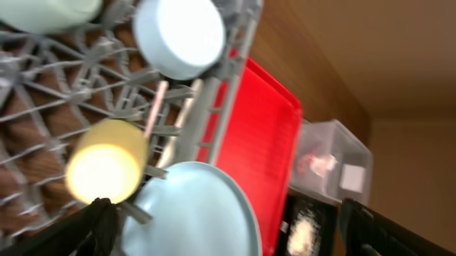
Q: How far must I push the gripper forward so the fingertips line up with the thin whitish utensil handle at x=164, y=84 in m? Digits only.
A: 0.242
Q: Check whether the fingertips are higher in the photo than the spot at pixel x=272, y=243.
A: yes
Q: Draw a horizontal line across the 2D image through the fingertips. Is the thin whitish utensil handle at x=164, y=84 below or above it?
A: above
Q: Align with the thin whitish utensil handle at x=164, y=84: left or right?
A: left
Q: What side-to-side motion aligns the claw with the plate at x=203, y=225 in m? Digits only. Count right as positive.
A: -0.029
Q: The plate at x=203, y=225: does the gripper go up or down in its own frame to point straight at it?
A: down
